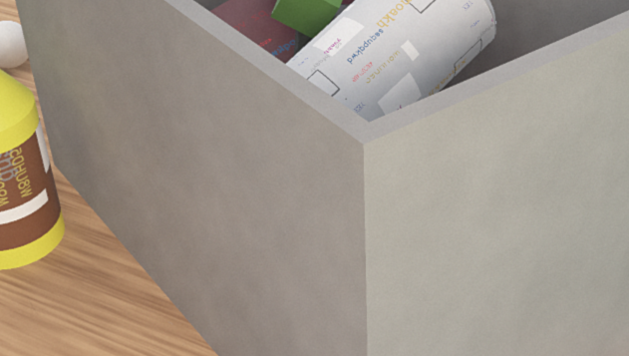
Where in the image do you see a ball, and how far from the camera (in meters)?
(6,44), 0.823 meters

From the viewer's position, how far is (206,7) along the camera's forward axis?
73.0 cm

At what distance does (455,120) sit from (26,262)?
36.9 cm

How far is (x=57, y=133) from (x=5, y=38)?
0.179m

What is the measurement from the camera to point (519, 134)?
39.2 centimetres

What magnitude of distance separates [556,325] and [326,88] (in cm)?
15.9

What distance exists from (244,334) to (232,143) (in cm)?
12.5

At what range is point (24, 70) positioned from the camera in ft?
2.774

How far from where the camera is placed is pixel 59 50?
0.608 m

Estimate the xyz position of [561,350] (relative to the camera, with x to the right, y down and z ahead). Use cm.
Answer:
(12.1, 8.4, 49.6)

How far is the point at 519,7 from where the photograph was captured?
62.5 centimetres

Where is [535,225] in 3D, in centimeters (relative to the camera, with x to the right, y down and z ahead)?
(9.4, 2.0, 42.9)

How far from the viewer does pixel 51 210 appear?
0.640 meters

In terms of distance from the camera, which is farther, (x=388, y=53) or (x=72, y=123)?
(x=72, y=123)

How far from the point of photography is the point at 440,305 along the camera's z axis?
1.363 ft

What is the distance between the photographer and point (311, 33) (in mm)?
581
